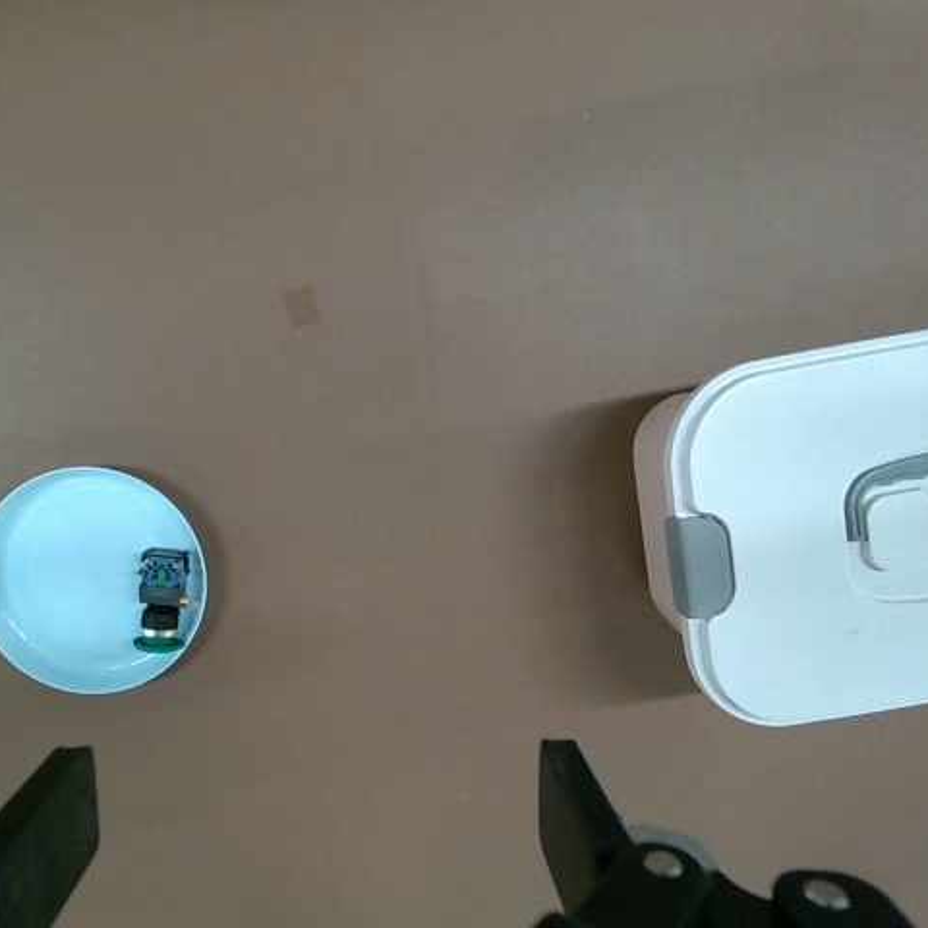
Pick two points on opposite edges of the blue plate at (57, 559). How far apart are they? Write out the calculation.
Physical size ≈ 18.2 cm
Edge pixels: (88, 468), (88, 693)
Size in the image = 693 - 468 = 225 px
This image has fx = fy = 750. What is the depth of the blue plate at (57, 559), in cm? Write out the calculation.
Distance = focal length × physical size / size in the image = 750 × 18.2 / 225 = 60.7 cm
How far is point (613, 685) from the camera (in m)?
0.631
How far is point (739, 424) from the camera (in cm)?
44.8
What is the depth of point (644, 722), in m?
0.636
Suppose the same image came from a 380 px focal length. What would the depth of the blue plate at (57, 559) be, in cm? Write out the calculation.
Distance = focal length × physical size / size in the image = 380 × 18.2 / 225 = 30.7 cm
